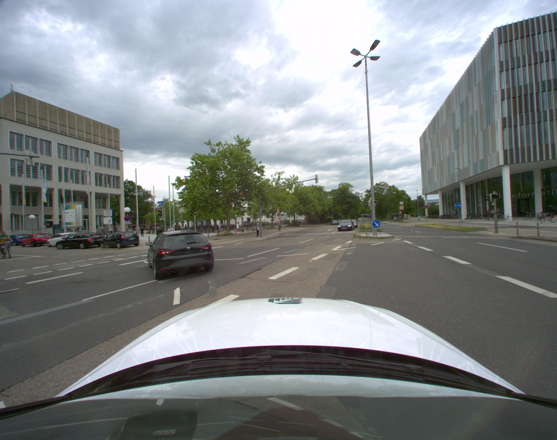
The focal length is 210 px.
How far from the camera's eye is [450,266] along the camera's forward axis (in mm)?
6385

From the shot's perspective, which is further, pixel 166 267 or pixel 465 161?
pixel 465 161

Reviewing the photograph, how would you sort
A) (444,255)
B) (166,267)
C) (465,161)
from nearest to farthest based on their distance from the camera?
(166,267) < (444,255) < (465,161)

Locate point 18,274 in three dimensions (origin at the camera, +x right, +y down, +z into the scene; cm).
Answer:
(-1109, 229, 875)

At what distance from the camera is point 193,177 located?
24525 millimetres

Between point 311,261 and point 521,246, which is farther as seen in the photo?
point 521,246

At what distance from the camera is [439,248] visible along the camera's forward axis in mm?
9924

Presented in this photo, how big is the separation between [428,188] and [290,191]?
46.5 metres

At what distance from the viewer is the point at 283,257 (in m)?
9.20

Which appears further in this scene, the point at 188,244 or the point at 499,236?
the point at 499,236

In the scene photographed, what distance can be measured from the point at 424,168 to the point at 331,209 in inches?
1339

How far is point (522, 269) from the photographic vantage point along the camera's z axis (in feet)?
18.9

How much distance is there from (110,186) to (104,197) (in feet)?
18.2

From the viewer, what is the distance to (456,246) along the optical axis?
10.5 m

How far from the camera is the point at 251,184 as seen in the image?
22903 mm

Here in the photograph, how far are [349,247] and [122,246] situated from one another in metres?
19.2

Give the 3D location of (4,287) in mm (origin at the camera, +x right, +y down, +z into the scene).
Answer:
(-8735, 2125, 6543)

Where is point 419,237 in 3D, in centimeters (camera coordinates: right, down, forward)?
(1019, 136, 1551)

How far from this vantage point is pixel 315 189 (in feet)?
257

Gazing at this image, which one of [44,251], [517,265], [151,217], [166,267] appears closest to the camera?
[166,267]

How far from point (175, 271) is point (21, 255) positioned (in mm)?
20457

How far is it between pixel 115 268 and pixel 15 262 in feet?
32.8

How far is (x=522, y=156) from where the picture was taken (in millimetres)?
29461
